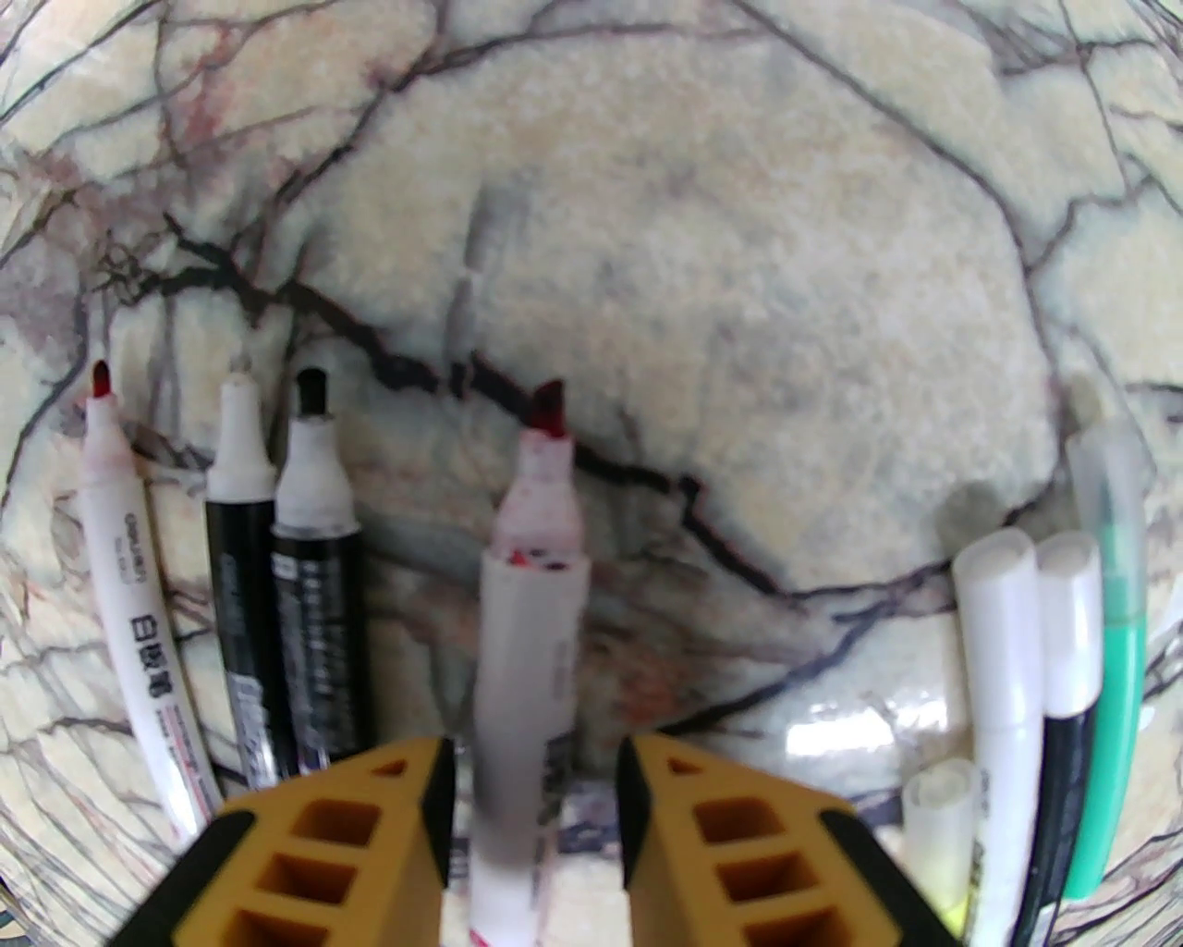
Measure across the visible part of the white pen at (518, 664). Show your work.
Real size ≈ 1.4 cm
Opposite edges: (477, 662), (575, 669)
Apparent size = √((575 − 477)² + (669 − 662)²) = 98 px
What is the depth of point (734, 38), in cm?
8.1
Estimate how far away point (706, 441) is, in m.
0.090
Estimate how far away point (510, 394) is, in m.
0.094
